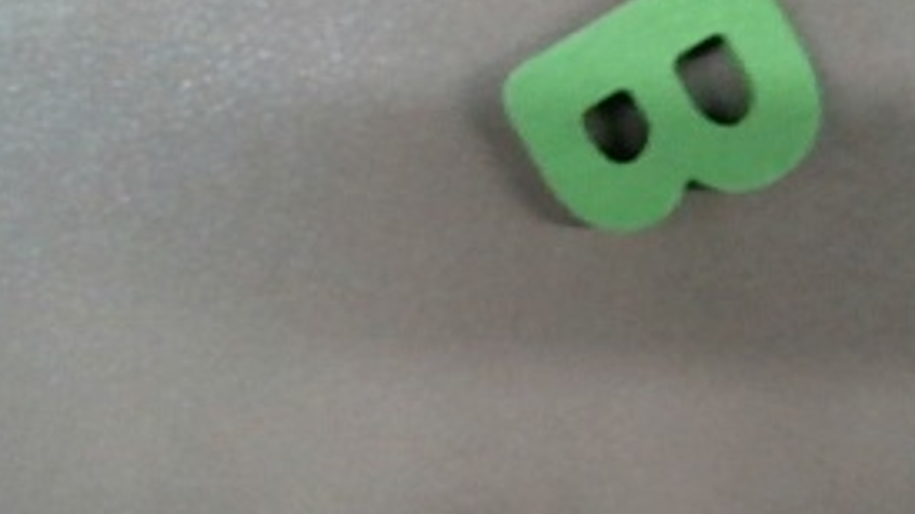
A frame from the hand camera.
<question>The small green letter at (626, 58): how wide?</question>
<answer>about 22 mm</answer>
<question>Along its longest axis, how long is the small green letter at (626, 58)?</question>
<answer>about 31 mm</answer>
